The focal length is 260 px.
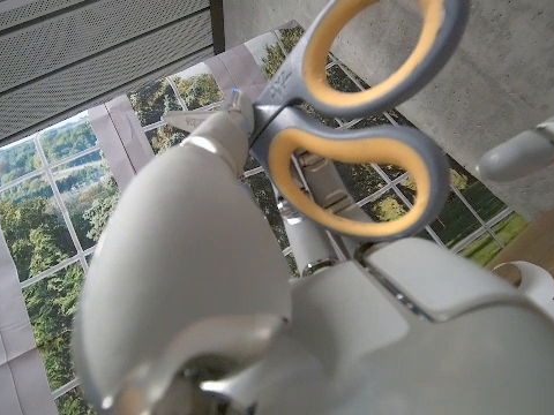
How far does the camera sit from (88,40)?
108.2cm

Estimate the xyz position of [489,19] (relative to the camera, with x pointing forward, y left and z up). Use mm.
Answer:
(627, -450, 372)

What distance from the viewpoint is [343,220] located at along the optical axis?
0.119 metres

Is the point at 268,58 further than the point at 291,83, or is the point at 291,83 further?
the point at 268,58

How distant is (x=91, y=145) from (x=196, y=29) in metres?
1.162

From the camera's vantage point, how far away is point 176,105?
0.632 meters

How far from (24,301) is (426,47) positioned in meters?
0.658

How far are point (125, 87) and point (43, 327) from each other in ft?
4.288

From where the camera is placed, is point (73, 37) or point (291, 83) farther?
point (73, 37)

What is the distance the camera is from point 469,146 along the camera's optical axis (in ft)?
2.528

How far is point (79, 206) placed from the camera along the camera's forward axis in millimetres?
495

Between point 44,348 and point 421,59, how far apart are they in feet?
2.080

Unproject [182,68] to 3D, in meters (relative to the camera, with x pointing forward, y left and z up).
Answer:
(1.507, 0.574, 0.772)

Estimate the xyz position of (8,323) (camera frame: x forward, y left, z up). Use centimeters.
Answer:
(40.9, 49.5, -19.7)

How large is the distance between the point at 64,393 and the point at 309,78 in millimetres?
600

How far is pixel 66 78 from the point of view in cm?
112.2

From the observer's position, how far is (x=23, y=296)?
42.8cm

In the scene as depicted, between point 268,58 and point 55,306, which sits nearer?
point 55,306

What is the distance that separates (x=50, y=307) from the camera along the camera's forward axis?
43.3 centimetres

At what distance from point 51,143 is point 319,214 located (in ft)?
2.196

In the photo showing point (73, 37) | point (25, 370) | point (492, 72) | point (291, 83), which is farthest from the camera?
point (73, 37)

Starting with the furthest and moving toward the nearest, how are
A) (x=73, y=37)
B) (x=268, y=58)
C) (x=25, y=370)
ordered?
1. (x=73, y=37)
2. (x=268, y=58)
3. (x=25, y=370)

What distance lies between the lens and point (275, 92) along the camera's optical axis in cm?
12.0
